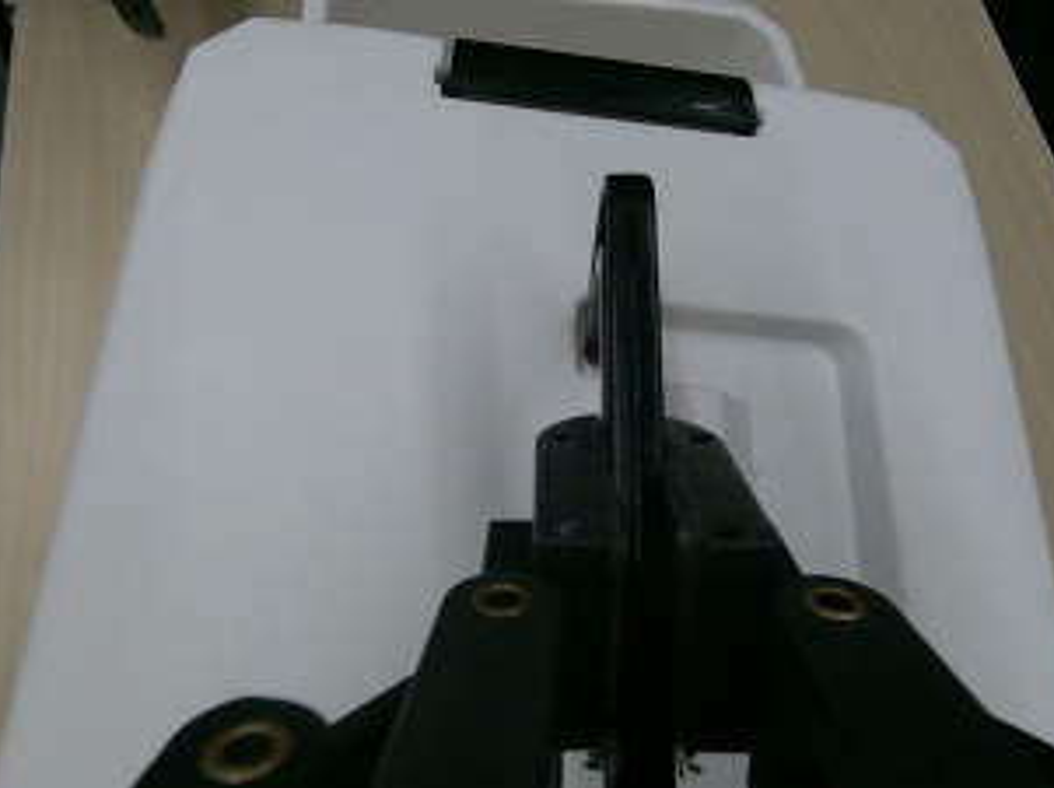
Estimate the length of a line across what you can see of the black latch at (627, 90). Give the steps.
Actual size ≈ 6.7 cm
Edges: (443, 66), (756, 108)
Size in the image = √((756 − 443)² + (108 − 66)²) = 316 px
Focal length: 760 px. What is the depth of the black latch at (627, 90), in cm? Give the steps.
Distance from the camera = focal length × actual size / size in the image = 760 × 6.7 / 316 = 16.1 cm
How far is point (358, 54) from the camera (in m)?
0.162
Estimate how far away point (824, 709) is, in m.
0.058
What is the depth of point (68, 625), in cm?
9.5
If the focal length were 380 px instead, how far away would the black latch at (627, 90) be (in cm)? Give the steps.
Distance from the camera = focal length × actual size / size in the image = 380 × 6.7 / 316 = 8.1 cm
